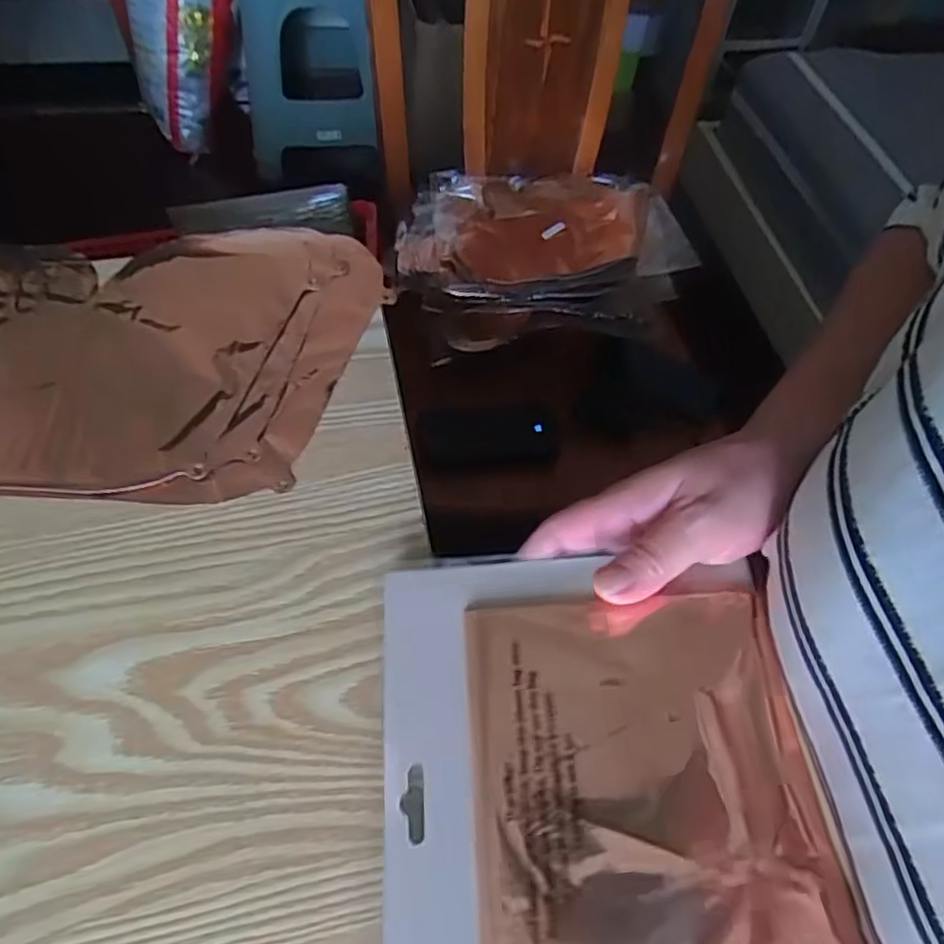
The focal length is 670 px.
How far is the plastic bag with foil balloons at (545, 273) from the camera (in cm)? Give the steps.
Opposite edges: (392, 254), (699, 263)
Actual span ≈ 38.0 cm
Apparent span = sqrt((699 - 392)^2 + (263 - 254)^2) = 307 px
Depth = focal length * actual span / apparent span = 670 * 38.0 / 307 = 82.9 cm
